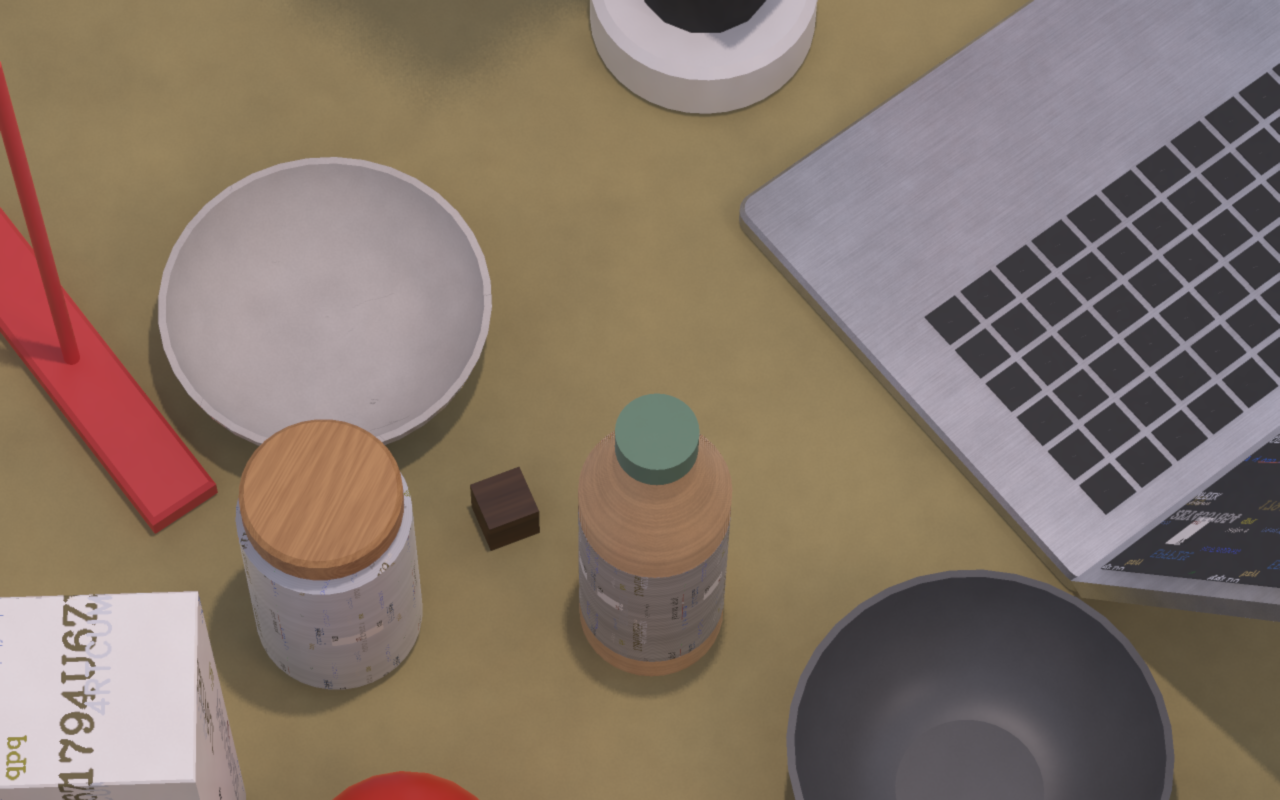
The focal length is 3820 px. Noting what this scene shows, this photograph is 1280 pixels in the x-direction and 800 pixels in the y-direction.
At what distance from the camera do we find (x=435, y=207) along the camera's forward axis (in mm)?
1539

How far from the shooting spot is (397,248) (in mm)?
1556

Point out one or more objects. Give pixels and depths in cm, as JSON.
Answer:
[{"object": "cube", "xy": [505, 508], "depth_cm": 149.4}, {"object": "jar", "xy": [330, 554], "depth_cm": 137.8}]

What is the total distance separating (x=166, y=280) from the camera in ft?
4.983

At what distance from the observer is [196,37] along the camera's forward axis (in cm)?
161.2

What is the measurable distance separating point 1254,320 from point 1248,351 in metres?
0.014

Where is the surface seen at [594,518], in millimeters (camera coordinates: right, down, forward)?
(-17, 43, 1388)

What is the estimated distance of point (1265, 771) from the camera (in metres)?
1.472

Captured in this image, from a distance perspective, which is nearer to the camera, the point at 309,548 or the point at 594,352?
the point at 309,548

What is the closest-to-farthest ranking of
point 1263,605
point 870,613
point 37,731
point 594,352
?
1. point 37,731
2. point 1263,605
3. point 870,613
4. point 594,352

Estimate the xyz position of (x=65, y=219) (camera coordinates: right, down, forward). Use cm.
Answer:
(-23.7, -7.4, 157.3)

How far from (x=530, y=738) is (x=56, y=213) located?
0.996 ft

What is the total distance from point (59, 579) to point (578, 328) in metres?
0.232

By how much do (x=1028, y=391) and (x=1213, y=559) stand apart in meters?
0.137

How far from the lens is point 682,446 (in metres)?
1.351

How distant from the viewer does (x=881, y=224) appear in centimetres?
156.2

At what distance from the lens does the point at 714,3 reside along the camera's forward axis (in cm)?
155.4

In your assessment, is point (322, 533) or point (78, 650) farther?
point (322, 533)
